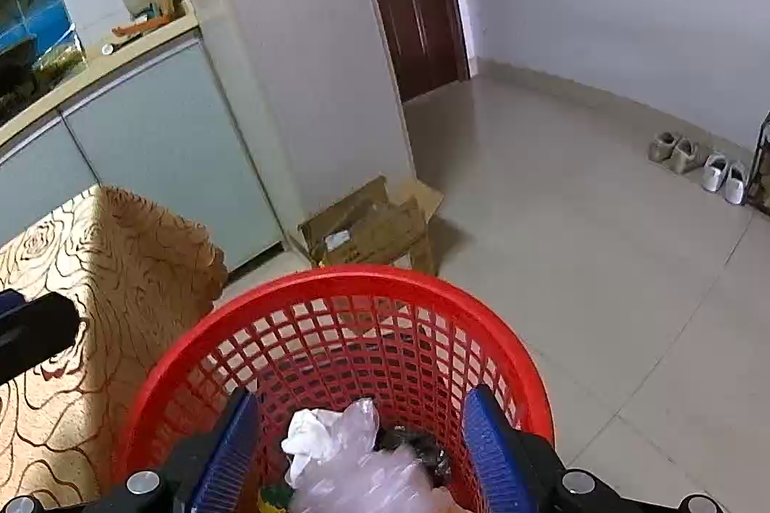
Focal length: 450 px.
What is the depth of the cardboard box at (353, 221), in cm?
105.0
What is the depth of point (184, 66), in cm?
92.0
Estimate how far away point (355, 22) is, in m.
0.827
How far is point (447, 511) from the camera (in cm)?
24.0
